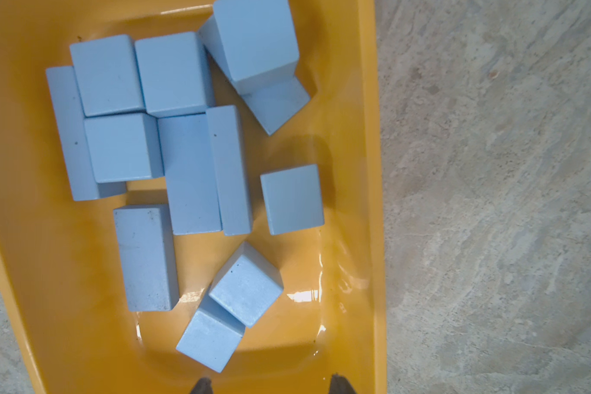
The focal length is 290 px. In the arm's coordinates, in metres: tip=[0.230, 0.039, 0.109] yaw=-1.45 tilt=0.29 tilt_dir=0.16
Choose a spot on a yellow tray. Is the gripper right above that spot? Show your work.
Yellow tray: pixel (3, 85)
Going straight down, the gripper lands at: (275, 294)
Offset right in the picture ≈ -0.122 m
Offset up in the picture ≈ 0.099 m
Picture right, in the arm's axes = (cos(yaw), sin(yaw)) = (cos(-1.45), sin(-1.45)) = (0.121, -0.993)
Picture up, in the arm's axes = (-sin(yaw), cos(yaw)) = (0.993, 0.121)
Move = offset right · picture right + offset up · picture up = -0.122 · (0.121, -0.993) + 0.099 · (0.993, 0.121) = (0.084, 0.133) m
Goal = tip + move = (0.230, 0.039) + (0.084, 0.133) = (0.314, 0.172) m
Distance to move = √(0.084² + 0.133²) = 0.157 m
Lined up (within 0.02 m)? 0.157 ≥ 0.02, so no
